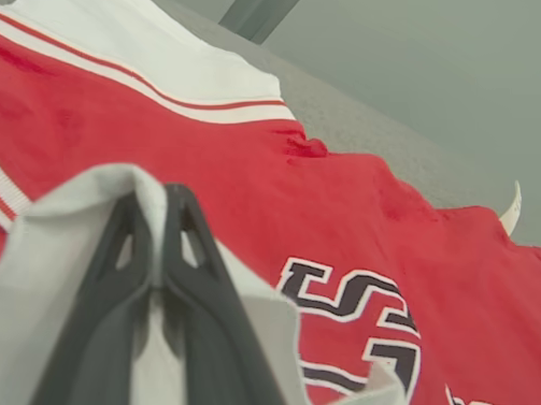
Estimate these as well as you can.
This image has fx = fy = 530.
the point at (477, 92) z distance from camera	86 centimeters
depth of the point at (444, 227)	34 centimeters
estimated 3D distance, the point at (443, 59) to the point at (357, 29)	14 centimeters
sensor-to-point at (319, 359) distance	20 centimeters
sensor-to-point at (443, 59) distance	80 centimeters
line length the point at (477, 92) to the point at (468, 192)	46 centimeters
